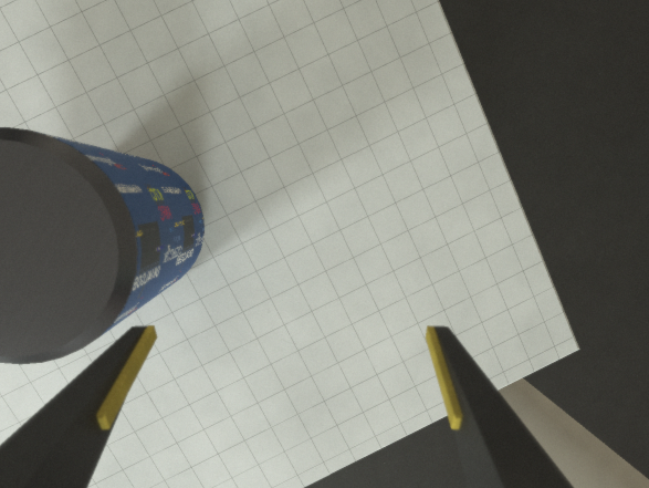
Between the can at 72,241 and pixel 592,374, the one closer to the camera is the can at 72,241.
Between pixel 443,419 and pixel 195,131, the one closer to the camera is pixel 195,131.
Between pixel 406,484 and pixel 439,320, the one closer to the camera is pixel 439,320.
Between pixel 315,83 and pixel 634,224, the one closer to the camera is pixel 315,83.
